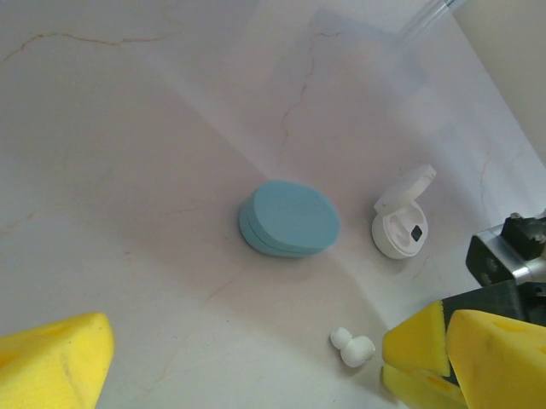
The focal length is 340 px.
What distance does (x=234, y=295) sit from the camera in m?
0.18

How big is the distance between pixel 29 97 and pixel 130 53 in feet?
0.22

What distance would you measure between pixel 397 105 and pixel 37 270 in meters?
0.36

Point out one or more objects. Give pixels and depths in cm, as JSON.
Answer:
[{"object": "open white charging case", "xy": [401, 226], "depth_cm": 24.9}, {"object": "shut light blue case", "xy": [289, 218], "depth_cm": 18.4}]

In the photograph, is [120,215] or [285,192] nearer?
[120,215]

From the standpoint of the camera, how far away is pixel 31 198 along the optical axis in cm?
14.5

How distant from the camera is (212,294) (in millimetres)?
171

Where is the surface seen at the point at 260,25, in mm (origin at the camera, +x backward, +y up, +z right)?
(-291, 156, -11)

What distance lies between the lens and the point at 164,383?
0.470 ft

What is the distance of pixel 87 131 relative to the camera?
171 mm

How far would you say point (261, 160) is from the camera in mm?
226

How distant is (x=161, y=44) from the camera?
0.22 m

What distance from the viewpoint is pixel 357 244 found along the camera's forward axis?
0.24m

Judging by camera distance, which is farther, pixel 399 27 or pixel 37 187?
pixel 399 27

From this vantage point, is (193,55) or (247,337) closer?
(247,337)

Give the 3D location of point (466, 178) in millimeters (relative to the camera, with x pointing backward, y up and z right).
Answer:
(-386, 30, 223)

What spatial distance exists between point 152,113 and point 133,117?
1.2 centimetres

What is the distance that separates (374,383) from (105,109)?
0.22 meters
